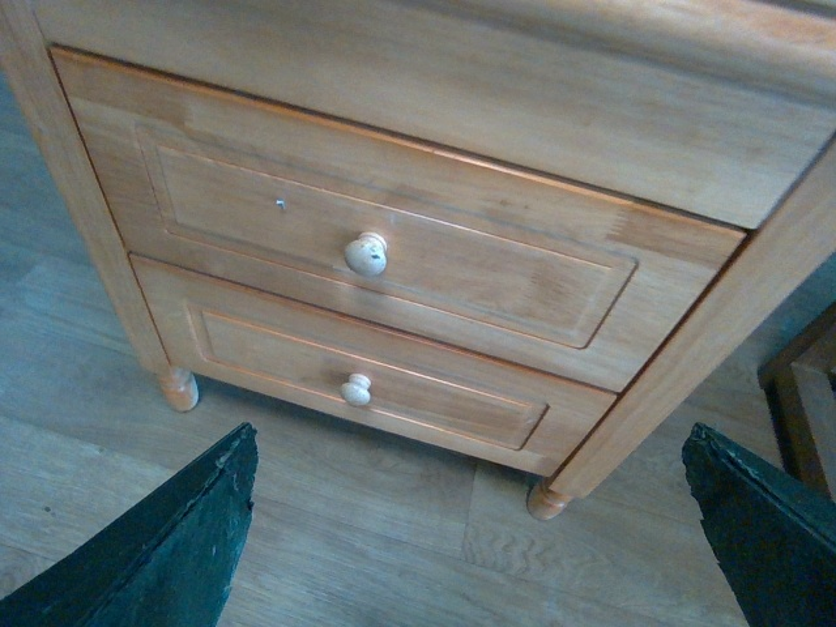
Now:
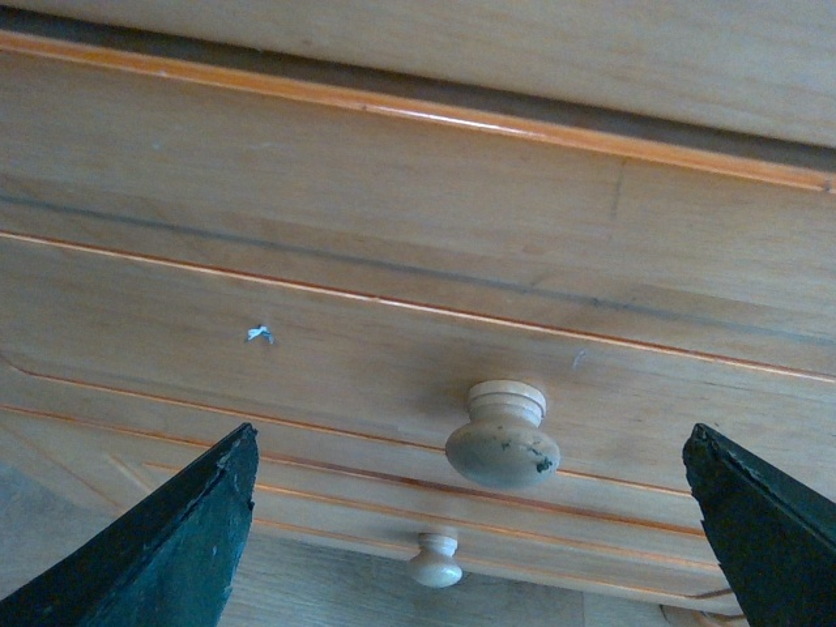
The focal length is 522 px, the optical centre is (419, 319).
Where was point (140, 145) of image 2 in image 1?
[256, 128]
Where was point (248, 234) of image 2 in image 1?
[282, 160]
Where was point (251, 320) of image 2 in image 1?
[277, 198]
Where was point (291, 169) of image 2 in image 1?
[298, 138]
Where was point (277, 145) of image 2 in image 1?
[294, 131]
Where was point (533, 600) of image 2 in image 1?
[437, 487]
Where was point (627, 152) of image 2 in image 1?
[383, 140]
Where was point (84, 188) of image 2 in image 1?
[234, 140]
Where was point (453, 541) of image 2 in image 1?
[369, 380]
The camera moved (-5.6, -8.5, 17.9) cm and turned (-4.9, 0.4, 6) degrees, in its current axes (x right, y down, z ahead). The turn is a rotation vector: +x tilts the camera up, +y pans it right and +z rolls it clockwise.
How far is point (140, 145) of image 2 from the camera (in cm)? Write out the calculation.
Same point in image 1: (256, 128)
Lens distortion: small
Corrected for the turn = (256, 128) rotated by (4.9, -0.4, -6) degrees = (224, 94)
Shift in x = 224 - 140 = 84 px
Pixels from centre = 224 - 419 = -195 px
Depth = (focal length * move right - pixels from centre * move ahead) / shift = (522 * (-5.6) - (-195) * 17.9) / 84 = (-2923.2 - (-3490.5)) / 84 = 567.3 / 84 = 6.8 cm
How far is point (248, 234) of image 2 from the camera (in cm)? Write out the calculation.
Same point in image 1: (282, 160)
Lens distortion: small
Corrected for the turn = (282, 160) rotated by (4.9, -0.4, -6) degrees = (255, 126)
Shift in y = 126 - 234 = -108 px
Pixels from centre = 126 - 319 = -193 px
Depth = (focal length * move down - pixels from centre * move ahead) / shift = (522 * (-8.5) - (-193) * 17.9) / (-108) = (-4437 - (-3454.7)) / (-108) = -982.3 / (-108) = 9.1 cm
